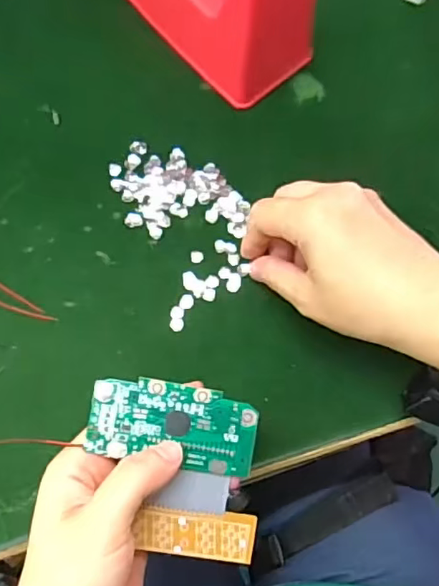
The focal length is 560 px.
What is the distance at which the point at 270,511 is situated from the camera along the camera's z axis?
0.458m

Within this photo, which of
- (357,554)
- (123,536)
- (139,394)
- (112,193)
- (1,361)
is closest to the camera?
(123,536)

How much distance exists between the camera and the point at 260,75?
1.320 ft

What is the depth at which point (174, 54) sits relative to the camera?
0.428 m

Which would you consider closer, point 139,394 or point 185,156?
point 139,394

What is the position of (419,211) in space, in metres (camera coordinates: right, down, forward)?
(0.137, -0.053, 0.395)

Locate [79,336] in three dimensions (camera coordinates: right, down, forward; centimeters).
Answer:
(-8.8, 3.0, 36.2)

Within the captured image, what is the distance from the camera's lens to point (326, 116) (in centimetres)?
42.1

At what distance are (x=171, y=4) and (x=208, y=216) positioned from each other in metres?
0.130

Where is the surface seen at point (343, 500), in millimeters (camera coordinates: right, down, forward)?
(108, 179, 455)

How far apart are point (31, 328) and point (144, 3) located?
9.12 inches

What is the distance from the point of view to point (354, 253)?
0.297 metres

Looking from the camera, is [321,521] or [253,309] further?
[321,521]

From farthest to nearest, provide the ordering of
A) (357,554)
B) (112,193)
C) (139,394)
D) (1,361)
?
(357,554)
(112,193)
(1,361)
(139,394)

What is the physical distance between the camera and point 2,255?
375 millimetres

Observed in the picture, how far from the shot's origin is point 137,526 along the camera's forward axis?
10.79 inches

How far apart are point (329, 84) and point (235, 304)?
174 mm

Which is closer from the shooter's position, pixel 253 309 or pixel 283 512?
pixel 253 309

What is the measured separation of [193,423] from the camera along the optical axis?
0.933 feet

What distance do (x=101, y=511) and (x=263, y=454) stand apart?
0.132 metres

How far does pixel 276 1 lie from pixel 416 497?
38.8 centimetres

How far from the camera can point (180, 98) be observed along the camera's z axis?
0.420 m

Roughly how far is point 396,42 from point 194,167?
6.81 inches
